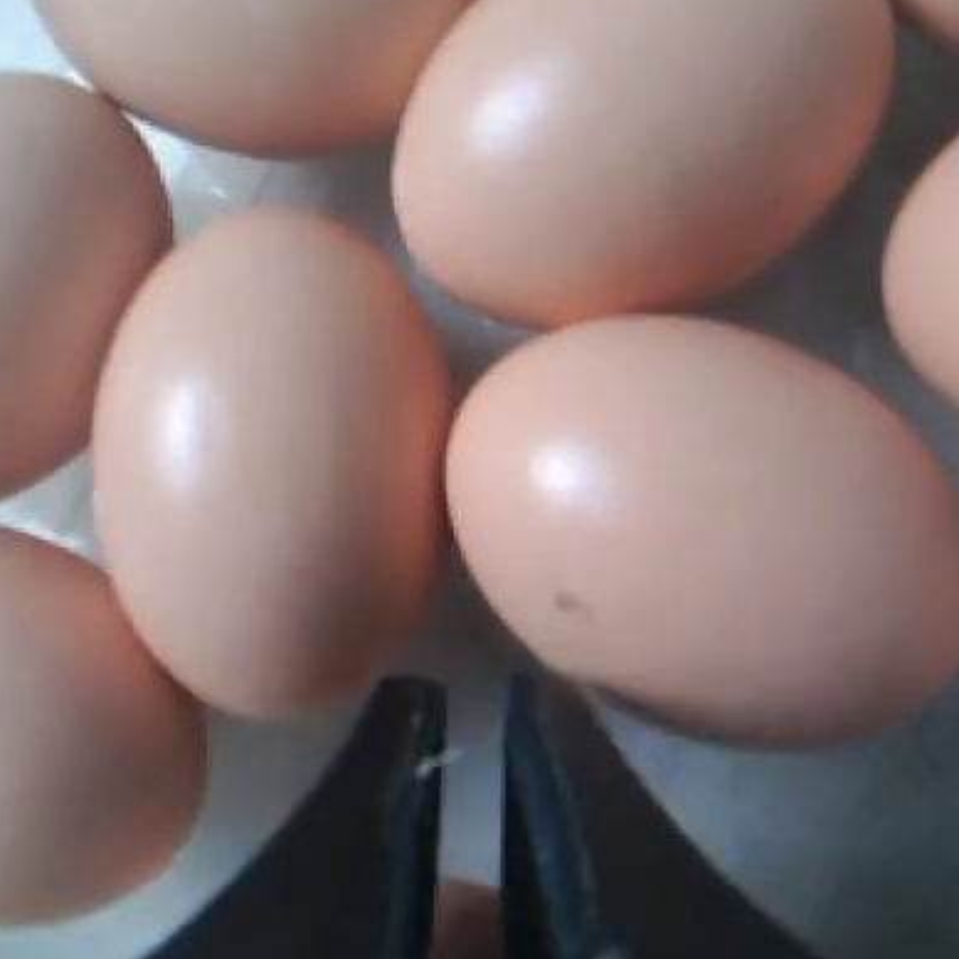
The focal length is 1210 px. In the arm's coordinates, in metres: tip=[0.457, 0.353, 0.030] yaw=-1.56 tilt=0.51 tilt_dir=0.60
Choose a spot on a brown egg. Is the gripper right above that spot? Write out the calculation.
Brown egg: at (654, 102)
Going straight down, the gripper lands at: (562, 703)
Offset right in the image ~ 0.017 m
Offset up in the image ~ 0.065 m
Image right, in the arm's axes = (cos(yaw), sin(yaw)) = (cos(-1.56), sin(-1.56)) = (0.011, -1.000)
Image up, in the arm's axes = (-sin(yaw), cos(yaw)) = (1.000, 0.011)
Move = offset right * image right + offset up * image up = 0.017 * (0.011, -1.000) + 0.065 * (1.000, 0.011) = (0.065, -0.016) m
New position = tip + move = (0.457, 0.353) + (0.065, -0.016) = (0.522, 0.337) m
Length of the move = sqrt(0.065**2 + (-0.016)**2) = 0.067 m
Lined up (within 0.02 m)? 0.067 >= 0.02, so no
